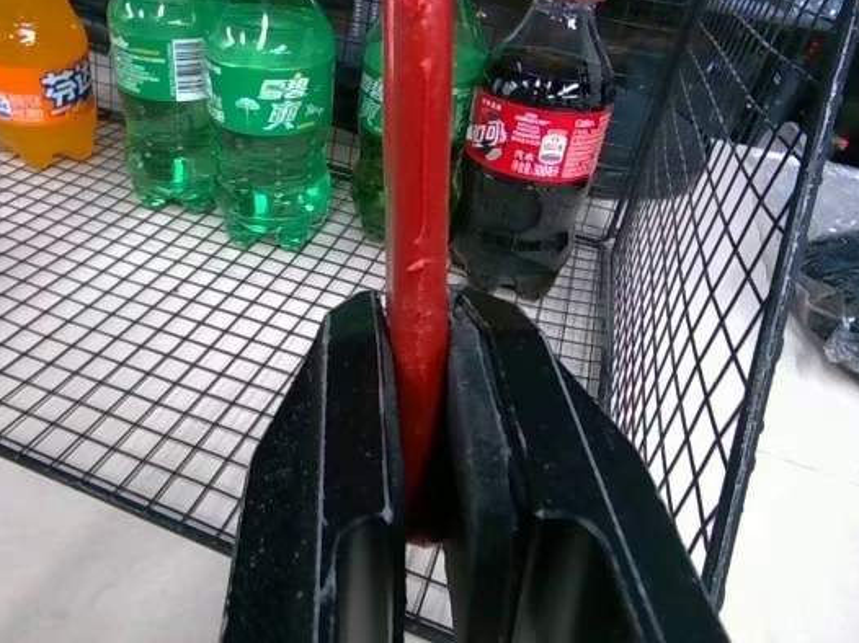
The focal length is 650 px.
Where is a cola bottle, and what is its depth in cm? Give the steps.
Location: (542, 100)
Edges: (474, 101), (602, 138)
Size in pixels = √((602 - 474)² + (138 - 101)²) = 133 px
True size ≈ 6.1 cm
Distance from the camera = focal length × true size / size in pixels = 650 × 6.1 / 133 = 29.8 cm
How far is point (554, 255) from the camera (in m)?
0.328
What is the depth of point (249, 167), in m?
0.336
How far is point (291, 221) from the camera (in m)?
0.360
